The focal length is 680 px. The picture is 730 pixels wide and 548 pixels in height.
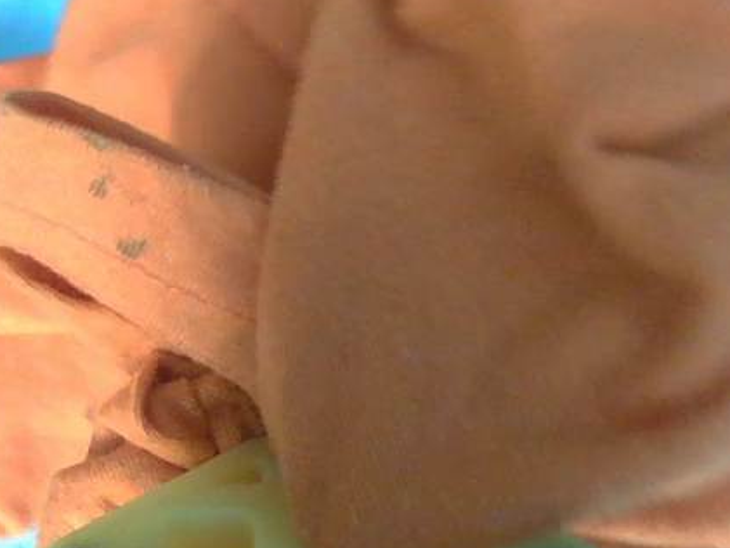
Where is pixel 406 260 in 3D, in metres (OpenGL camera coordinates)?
(0.005, 0.002, -0.077)

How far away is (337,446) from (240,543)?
0.014 m

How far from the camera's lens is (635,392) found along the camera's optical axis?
0.258ft

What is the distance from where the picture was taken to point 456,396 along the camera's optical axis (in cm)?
7.4

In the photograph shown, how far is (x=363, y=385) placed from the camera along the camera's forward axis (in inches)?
2.84

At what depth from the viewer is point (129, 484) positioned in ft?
0.276

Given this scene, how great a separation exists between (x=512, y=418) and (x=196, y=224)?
42mm

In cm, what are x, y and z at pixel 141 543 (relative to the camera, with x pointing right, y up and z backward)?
(-2.1, -2.6, -6.5)

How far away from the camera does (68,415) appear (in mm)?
127

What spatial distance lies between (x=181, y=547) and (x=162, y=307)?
0.091ft

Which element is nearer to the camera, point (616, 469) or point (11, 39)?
point (616, 469)

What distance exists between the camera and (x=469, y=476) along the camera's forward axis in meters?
0.072

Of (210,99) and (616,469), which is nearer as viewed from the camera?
(616,469)

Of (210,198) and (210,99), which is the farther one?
(210,99)

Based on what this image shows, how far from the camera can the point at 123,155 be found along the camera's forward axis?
0.079 m

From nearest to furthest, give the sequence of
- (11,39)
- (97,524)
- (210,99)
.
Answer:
(97,524) < (210,99) < (11,39)

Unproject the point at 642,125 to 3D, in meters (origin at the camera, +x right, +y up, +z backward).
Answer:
(0.034, 0.018, -0.085)

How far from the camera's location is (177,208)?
0.079 metres

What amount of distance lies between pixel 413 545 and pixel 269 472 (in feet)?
0.066

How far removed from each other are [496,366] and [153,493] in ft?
0.132

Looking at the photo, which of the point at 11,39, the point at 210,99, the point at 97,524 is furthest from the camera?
the point at 11,39

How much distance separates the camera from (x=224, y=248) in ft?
0.261
